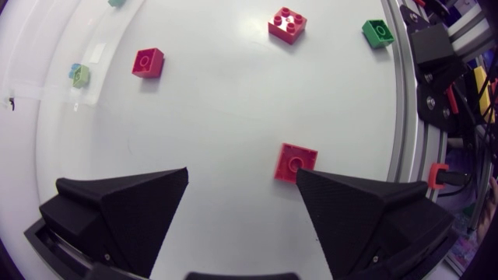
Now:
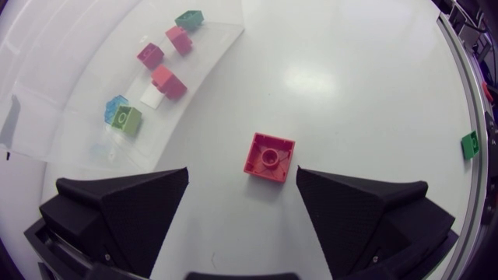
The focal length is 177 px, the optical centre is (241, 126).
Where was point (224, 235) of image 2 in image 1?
[132, 124]
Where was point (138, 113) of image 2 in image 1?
[86, 69]
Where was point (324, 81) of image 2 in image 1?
[191, 9]
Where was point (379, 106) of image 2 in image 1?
[235, 13]
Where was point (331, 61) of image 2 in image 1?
out of view
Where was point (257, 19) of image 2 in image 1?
out of view
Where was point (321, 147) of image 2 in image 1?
[183, 50]
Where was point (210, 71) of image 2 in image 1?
[126, 28]
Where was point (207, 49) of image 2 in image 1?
[125, 14]
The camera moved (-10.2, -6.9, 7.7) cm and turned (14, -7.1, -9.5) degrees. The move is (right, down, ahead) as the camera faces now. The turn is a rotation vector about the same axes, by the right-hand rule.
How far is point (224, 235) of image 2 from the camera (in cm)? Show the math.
Match in image 1: (132, 124)
Lens distortion: too large to triangulate
Depth: about 13.2 cm
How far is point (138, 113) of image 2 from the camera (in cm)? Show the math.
Match in image 1: (86, 69)
Lens distortion: too large to triangulate
Depth: about 19.1 cm
